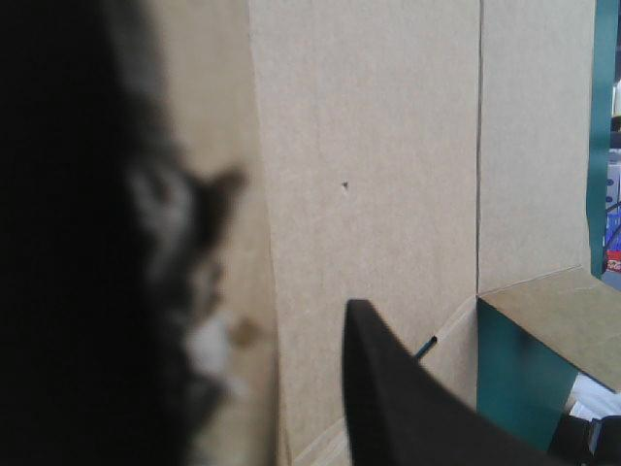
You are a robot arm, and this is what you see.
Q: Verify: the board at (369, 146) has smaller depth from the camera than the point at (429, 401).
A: no
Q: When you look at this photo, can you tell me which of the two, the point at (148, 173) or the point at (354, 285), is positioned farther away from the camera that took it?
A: the point at (354, 285)
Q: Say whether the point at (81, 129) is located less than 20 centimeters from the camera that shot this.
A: yes
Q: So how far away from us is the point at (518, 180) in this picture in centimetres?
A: 31.8 centimeters
